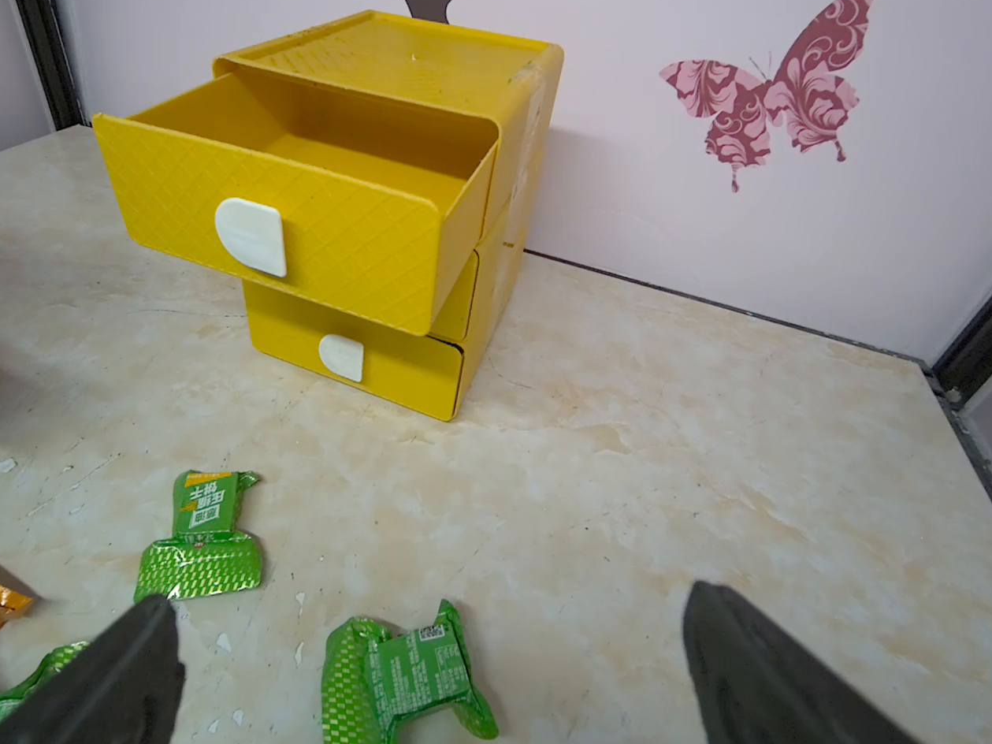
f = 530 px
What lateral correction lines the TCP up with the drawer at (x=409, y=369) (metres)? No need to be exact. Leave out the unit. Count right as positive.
-0.02

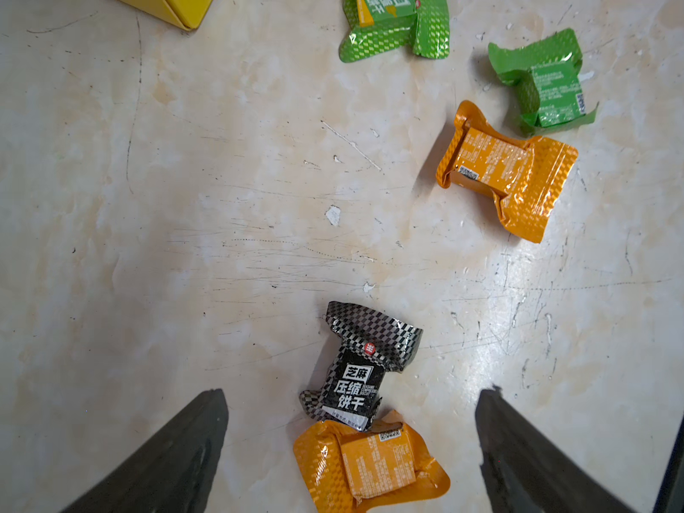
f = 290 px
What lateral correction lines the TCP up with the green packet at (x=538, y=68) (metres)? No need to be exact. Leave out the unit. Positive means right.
+0.13

